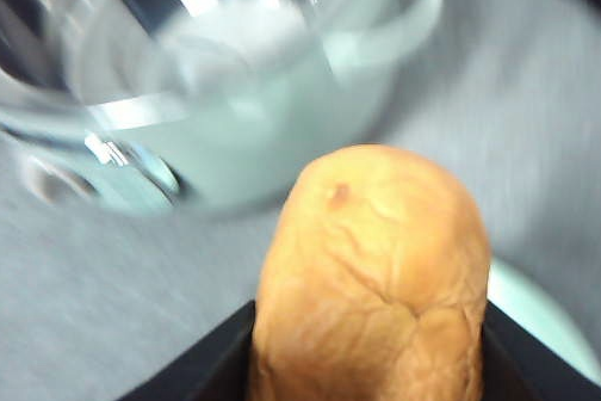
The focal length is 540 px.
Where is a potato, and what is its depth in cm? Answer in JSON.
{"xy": [366, 368], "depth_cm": 9.7}
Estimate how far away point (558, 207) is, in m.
0.328
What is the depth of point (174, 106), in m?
0.229
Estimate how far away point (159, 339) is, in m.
0.323
